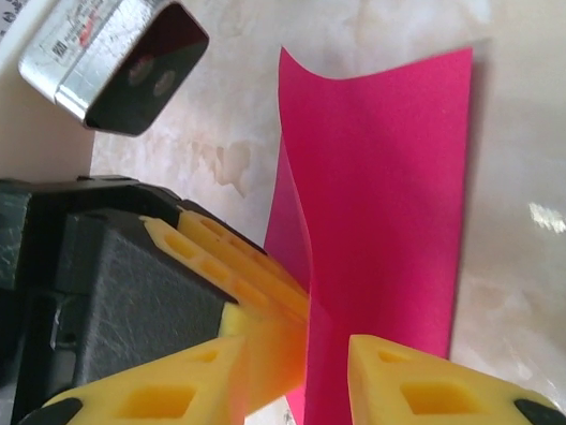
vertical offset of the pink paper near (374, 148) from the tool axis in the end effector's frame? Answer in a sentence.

The TCP, moving up or down in the gripper frame to center on the pink paper near (374, 148), needs to go 23 mm up.

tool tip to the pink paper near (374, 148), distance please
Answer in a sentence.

The Euclidean distance from the gripper fingertips to the pink paper near (374, 148) is 81 mm.

